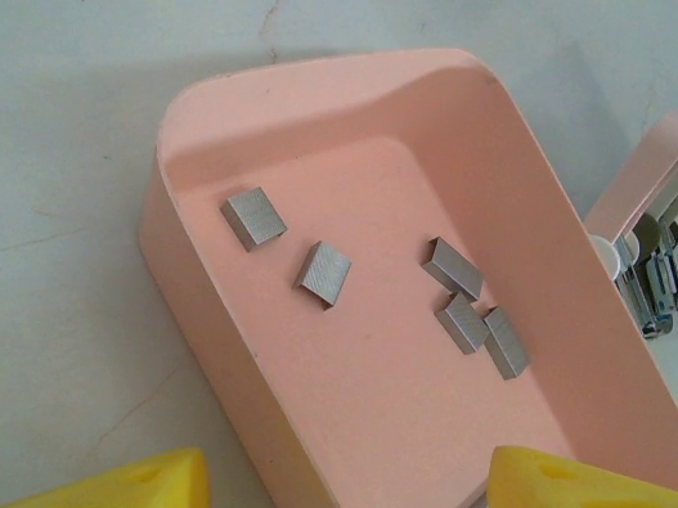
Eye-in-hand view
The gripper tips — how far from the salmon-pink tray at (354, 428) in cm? about 5.5 centimeters
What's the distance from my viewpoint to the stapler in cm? about 25.5 centimeters
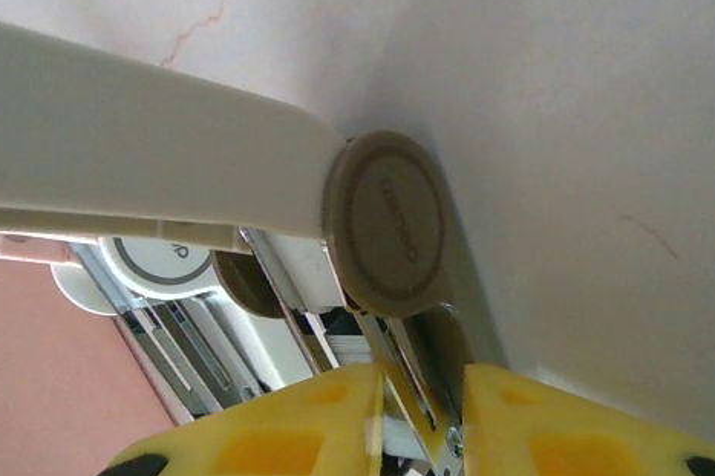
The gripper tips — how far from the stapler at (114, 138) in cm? about 6.1 centimeters
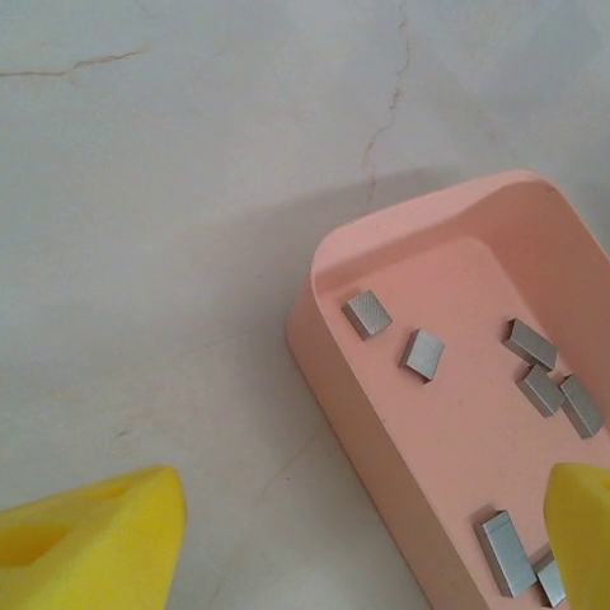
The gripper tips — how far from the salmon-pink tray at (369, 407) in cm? about 4.2 centimeters
